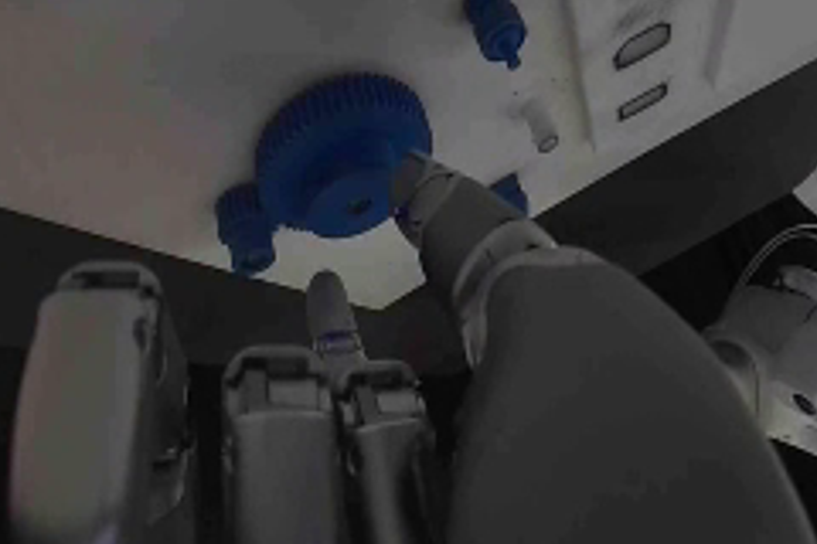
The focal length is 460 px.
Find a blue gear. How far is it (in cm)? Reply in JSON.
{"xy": [348, 147], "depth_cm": 13.6}
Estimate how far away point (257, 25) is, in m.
0.10
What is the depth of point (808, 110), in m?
0.29
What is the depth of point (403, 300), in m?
0.33
